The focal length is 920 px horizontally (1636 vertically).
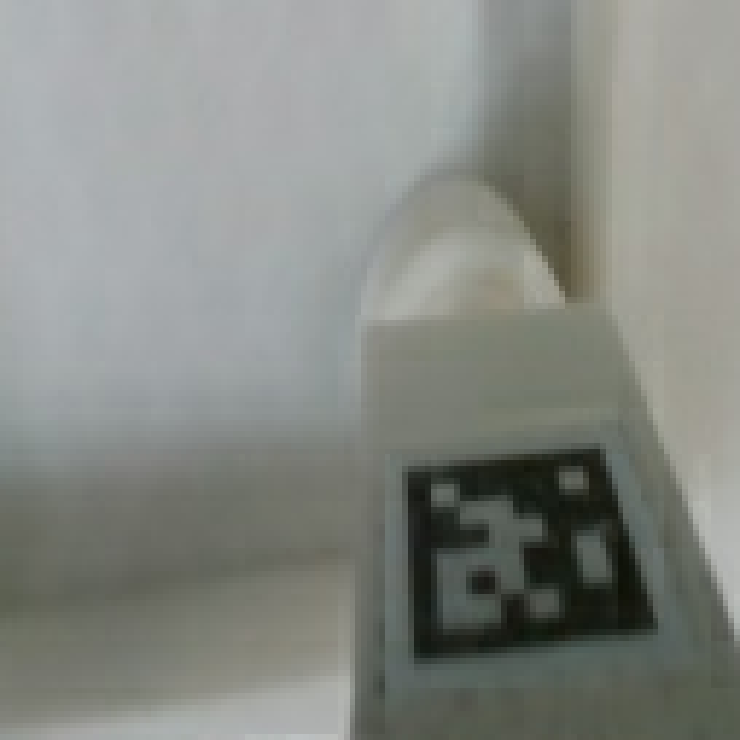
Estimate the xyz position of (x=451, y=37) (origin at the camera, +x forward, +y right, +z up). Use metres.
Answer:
(0.146, 0.013, 0.030)

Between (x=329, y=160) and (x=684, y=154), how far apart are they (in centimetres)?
5.6

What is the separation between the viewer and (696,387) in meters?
0.13

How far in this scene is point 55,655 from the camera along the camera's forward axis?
0.15m

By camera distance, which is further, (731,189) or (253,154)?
(253,154)

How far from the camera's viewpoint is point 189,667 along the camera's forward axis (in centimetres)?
14.1

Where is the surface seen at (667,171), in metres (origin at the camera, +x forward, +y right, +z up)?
(0.124, 0.041, 0.016)

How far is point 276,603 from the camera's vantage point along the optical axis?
0.15 metres

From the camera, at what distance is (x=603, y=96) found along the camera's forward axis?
5.02 inches

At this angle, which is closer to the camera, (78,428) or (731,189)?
(731,189)

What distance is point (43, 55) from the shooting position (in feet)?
0.48

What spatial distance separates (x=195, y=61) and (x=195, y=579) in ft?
0.16

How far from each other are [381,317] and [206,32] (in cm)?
3.6

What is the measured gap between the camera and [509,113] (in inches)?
5.82

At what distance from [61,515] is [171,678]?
0.03 m

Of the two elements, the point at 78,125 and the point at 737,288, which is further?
the point at 78,125

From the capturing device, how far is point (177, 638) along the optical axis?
146 millimetres

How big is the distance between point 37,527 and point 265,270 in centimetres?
4.3

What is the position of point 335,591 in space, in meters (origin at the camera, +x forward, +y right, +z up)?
(0.151, -0.006, -0.020)

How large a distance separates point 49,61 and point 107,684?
5.3cm

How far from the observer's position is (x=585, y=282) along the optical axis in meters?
0.14
